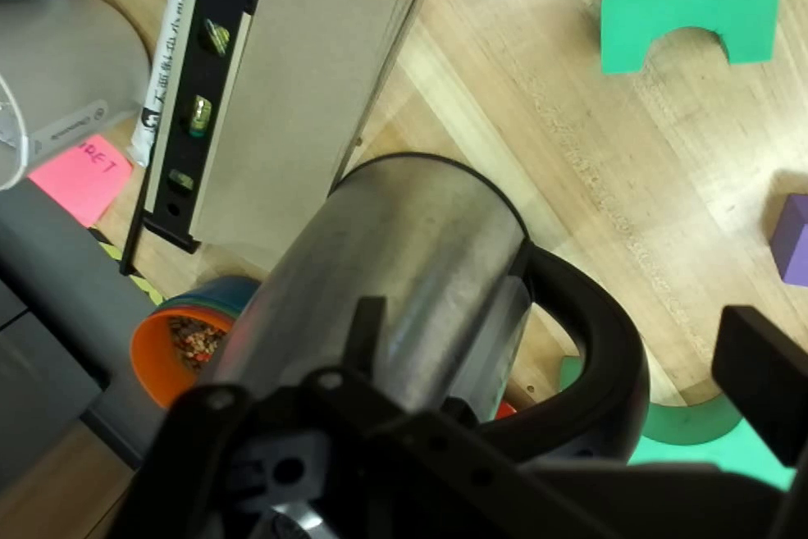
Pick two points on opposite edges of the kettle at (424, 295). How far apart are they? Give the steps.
True size ≈ 18.6 cm
Edges: (281, 260), (643, 349)
Size in the image = √((643 - 281)² + (349 - 260)²) = 373 px
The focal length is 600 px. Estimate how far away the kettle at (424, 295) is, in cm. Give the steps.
Distance = focal length × true size / size in the image = 600 × 18.6 / 373 = 29.9 cm
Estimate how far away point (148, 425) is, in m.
2.431
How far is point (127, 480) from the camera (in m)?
2.482
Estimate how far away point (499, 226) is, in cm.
36.0
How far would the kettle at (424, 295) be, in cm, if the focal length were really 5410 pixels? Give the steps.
Distance = focal length × true size / size in the image = 5410 × 18.6 / 373 = 269.8 cm
